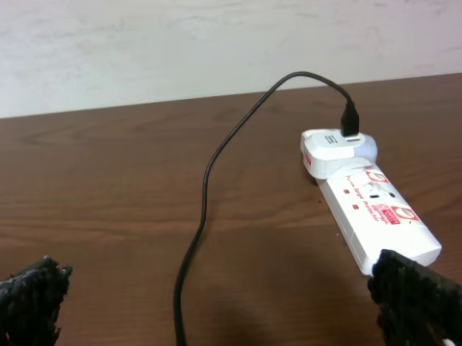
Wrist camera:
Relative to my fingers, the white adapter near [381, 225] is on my right.
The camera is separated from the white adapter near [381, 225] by twenty-seven centimetres.
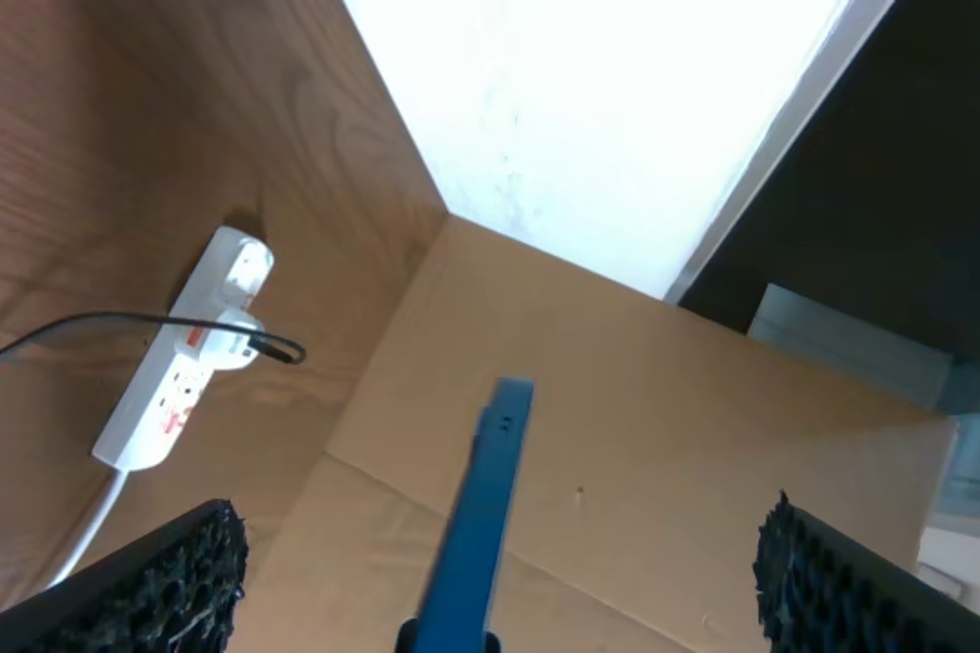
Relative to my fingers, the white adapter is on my left.
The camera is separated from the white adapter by forty-four centimetres.
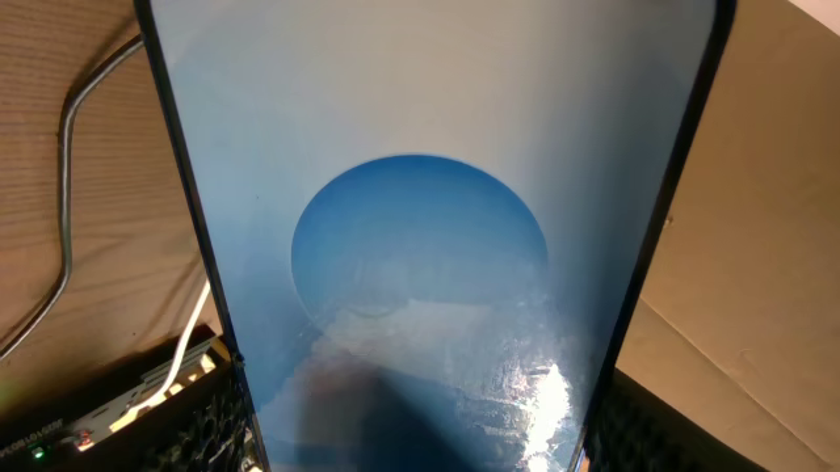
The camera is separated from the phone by six centimetres.
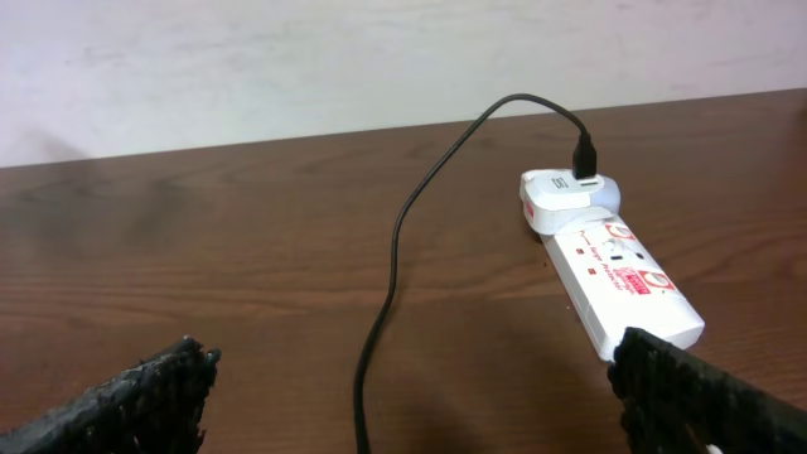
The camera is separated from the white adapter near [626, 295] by twenty-seven centimetres.
